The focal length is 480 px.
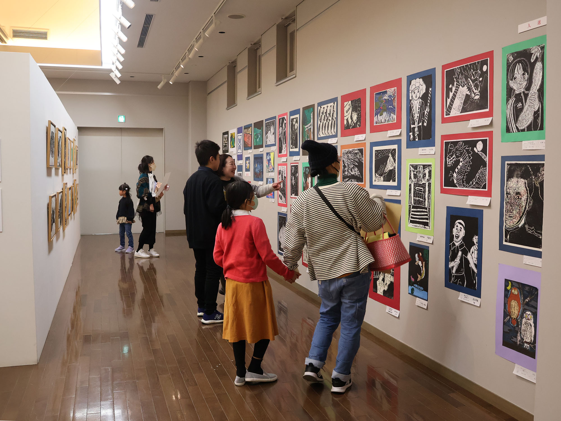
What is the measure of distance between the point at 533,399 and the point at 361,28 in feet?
11.7

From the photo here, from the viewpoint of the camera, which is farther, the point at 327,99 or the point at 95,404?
the point at 327,99

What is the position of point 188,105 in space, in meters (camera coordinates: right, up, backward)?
(-2.43, 2.76, -12.52)

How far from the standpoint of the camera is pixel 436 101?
359 cm

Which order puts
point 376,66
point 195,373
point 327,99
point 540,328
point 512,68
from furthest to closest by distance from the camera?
point 327,99
point 376,66
point 195,373
point 512,68
point 540,328

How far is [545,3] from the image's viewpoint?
8.86ft

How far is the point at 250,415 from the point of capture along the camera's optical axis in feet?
9.73

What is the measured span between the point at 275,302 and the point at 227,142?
5097 mm

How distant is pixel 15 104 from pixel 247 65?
5.31 meters

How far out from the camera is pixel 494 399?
3.07 m

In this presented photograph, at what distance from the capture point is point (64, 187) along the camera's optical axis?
6.62 metres

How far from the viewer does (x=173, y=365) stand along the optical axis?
12.5ft

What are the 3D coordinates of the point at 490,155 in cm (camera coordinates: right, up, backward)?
(136, 36, -307)

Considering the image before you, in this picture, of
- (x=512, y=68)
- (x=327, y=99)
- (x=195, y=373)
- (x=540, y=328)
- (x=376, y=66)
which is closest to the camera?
(x=540, y=328)

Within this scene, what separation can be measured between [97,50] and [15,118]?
24.2ft

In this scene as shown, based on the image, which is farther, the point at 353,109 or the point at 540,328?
the point at 353,109

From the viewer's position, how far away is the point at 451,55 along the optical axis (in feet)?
11.3

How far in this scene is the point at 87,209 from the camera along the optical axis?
1228 centimetres

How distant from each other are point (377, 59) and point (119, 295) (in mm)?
4201

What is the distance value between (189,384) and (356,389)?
120 centimetres

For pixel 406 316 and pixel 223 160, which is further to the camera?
pixel 223 160

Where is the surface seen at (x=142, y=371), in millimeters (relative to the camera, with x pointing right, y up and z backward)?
(-1071, -1250, -3701)

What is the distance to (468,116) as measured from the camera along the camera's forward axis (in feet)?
10.7
